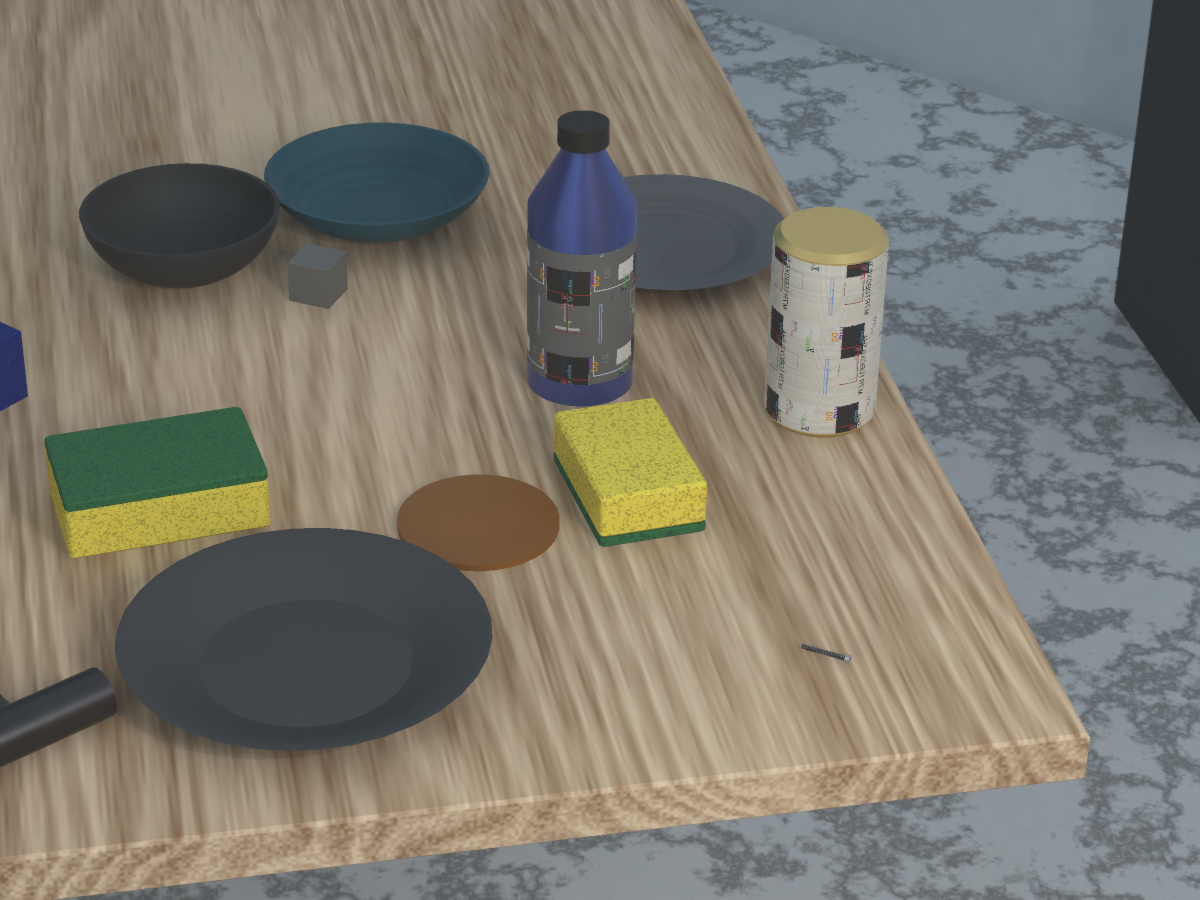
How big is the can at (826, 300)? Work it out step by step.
Physical span ≈ 13.4 cm
Opposite edges: (817, 436), (833, 207)
Span in the image = √((833 - 817)² + (436 - 207)²) = 230 px
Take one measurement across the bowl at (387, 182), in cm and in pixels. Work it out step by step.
Physical span ≈ 14.5 cm
Opposite edges: (266, 182), (486, 182)
Span in the image = 486 - 266 = 220 px
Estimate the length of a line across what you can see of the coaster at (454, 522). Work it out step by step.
Physical span ≈ 9.0 cm
Opposite edges: (397, 522), (559, 522)
Span in the image = 559 - 397 = 162 px
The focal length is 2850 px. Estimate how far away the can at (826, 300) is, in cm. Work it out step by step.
Distance = focal length · physical span / span in the image = 2850 · 13.4 / 230 = 166.0 cm
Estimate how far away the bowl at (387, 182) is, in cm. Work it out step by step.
Distance = focal length · physical span / span in the image = 2850 · 14.5 / 220 = 187.8 cm
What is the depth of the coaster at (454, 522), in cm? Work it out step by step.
Distance = focal length · physical span / span in the image = 2850 · 9.0 / 162 = 158.3 cm
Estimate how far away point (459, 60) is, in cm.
210.1
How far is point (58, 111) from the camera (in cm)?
201.9
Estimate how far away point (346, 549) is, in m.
1.533
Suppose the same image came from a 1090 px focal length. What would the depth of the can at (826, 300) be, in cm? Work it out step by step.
Distance = focal length · physical span / span in the image = 1090 · 13.4 / 230 = 63.5 cm
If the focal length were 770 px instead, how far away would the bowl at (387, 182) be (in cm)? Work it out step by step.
Distance = focal length · physical span / span in the image = 770 · 14.5 / 220 = 50.8 cm
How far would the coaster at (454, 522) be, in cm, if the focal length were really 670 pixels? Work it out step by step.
Distance = focal length · physical span / span in the image = 670 · 9.0 / 162 = 37.2 cm
